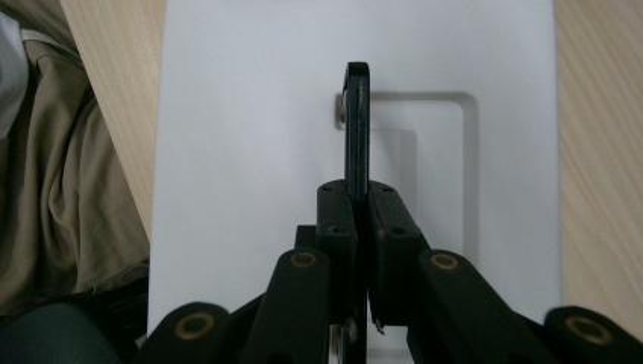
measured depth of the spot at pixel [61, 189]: 0.310 meters
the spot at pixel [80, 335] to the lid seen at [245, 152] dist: 0.153 meters
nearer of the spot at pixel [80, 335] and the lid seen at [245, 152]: the lid seen at [245, 152]
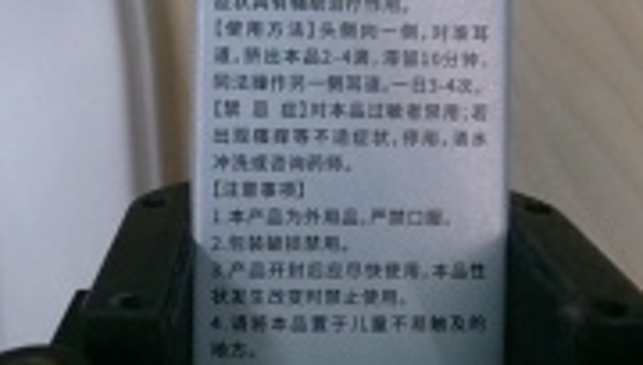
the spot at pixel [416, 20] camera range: 0.089 meters
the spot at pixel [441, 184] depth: 0.089 meters
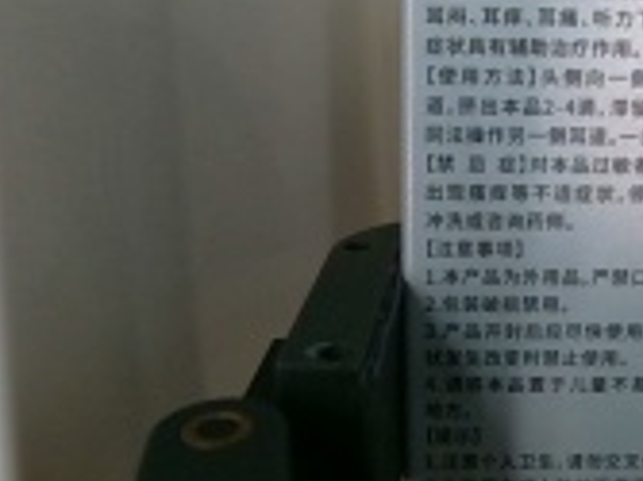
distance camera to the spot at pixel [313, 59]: 0.192 meters
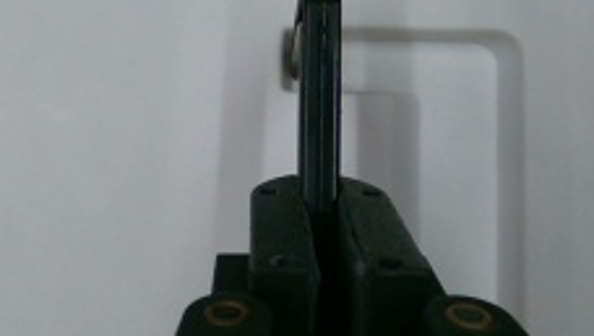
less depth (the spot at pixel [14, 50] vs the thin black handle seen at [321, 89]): the thin black handle seen at [321, 89]
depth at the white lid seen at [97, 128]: 0.306 meters
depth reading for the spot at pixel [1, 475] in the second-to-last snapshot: 0.224 meters
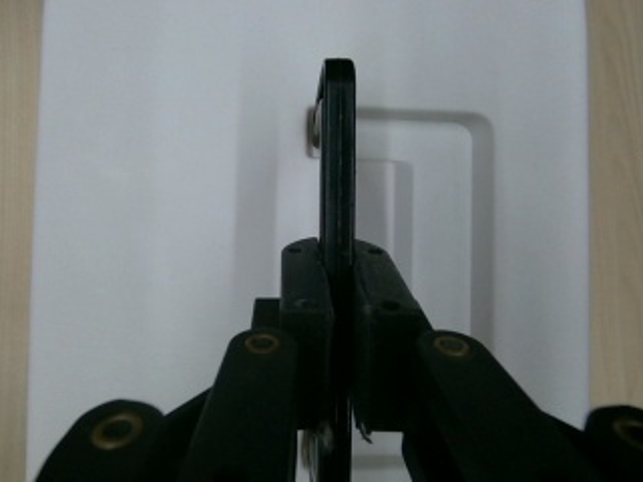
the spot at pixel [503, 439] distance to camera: 0.055 meters
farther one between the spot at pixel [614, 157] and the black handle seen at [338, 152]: the spot at pixel [614, 157]
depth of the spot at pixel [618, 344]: 0.355 meters
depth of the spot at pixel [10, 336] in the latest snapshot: 0.275 meters
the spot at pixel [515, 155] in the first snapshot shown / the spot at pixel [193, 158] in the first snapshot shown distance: 0.132 meters
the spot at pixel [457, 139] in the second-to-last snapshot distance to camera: 0.319 meters
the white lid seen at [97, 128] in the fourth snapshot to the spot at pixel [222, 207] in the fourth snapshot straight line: 0.082 meters
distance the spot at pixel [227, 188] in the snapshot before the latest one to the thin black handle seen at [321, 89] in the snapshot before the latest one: 0.211 meters
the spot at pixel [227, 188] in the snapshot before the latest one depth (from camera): 0.306 meters
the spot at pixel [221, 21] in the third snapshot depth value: 0.197 meters
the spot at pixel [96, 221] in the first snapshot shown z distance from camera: 0.308 meters
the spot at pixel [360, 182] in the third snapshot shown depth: 0.191 meters
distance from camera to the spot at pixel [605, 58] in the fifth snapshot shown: 0.364 meters
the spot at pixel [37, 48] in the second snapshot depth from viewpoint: 0.179 meters
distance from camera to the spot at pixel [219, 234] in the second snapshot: 0.085 meters
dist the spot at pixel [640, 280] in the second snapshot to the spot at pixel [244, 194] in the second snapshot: 0.175 meters
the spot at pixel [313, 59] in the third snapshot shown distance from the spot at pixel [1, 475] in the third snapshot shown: 0.129 meters
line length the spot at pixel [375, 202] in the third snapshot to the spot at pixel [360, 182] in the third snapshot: 0.006 meters
